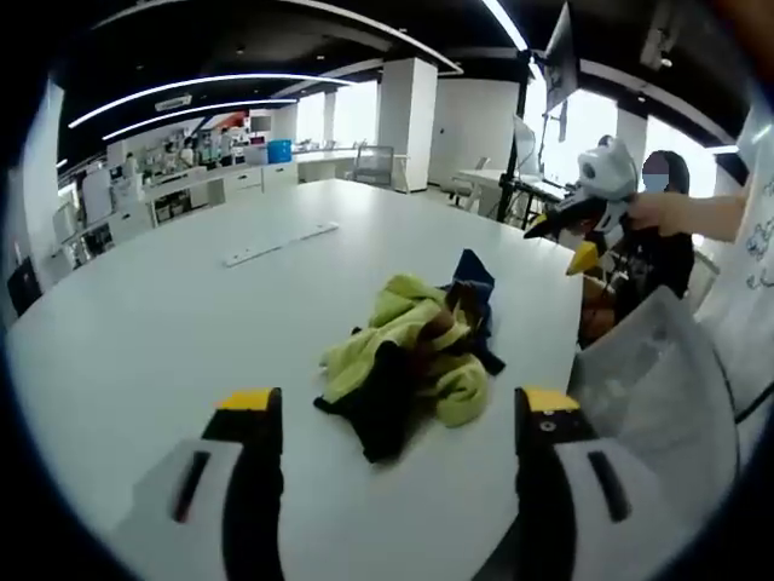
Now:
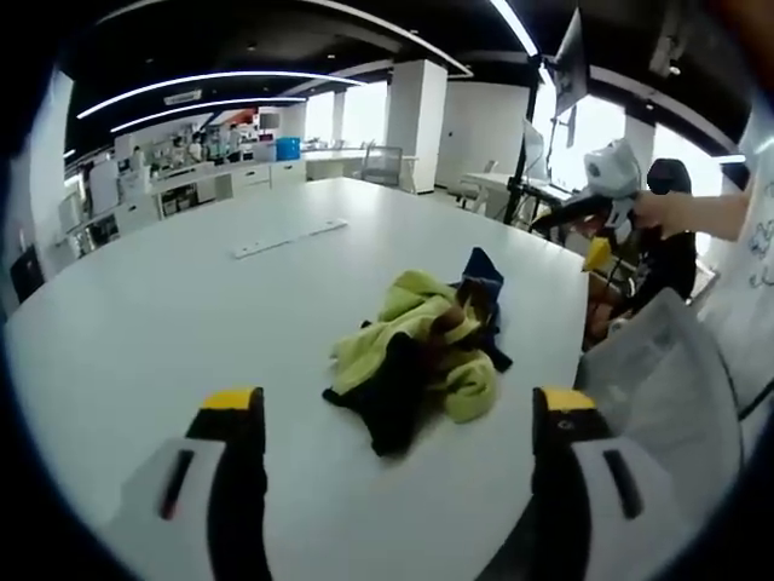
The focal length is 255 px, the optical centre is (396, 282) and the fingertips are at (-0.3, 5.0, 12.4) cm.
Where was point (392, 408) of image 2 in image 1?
[382, 415]
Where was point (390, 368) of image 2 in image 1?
[377, 376]
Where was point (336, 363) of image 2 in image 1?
[326, 371]
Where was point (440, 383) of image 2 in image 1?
[430, 389]
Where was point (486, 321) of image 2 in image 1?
[477, 325]
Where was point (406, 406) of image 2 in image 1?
[397, 412]
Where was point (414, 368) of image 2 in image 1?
[402, 375]
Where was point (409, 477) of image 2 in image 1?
[401, 482]
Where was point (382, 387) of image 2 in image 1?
[369, 396]
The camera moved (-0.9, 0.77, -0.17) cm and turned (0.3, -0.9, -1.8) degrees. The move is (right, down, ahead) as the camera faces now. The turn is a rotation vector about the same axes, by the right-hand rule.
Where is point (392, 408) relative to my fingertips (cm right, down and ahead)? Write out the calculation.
In image 1: (382, 415)
Lens distortion: too large to triangulate
Depth ≈ 19.2 cm
Right of the camera ≈ -0.4 cm
Down from the camera ≈ 10.4 cm
From the fingertips = (right, down, depth) − fingertips = (-0.4, 10.4, 19.2) − (-0.3, 5.0, 12.4) = (-0.1, 5.4, 6.8) cm
Between the fingers? no
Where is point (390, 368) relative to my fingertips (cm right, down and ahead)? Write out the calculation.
In image 1: (377, 376)
Lens distortion: small
Corrected for the turn = (377, 376) rotated by (-0.3, 0.9, 1.8) degrees = (378, 377)
Parallax in x = 378 − 390 = -12 px
Pixels from centre = 378 − 396 = -18 px
Depth = (focal length × move right − pixels from centre × move ahead) ÷ parallax = (255 × (-0.9) − (-18) × (-0.17)) ÷ (-12) = (-229.5 − 3.06) ÷ (-12) = -232.56 ÷ (-12) = 19.4 cm
Right of the camera ≈ -0.6 cm
Down from the camera ≈ 6.8 cm
From the fingertips = (right, down, depth) − fingertips = (-0.6, 6.8, 19.4) − (-0.3, 5.0, 12.4) = (-0.3, 1.8, 7.0) cm
Between the fingers? no
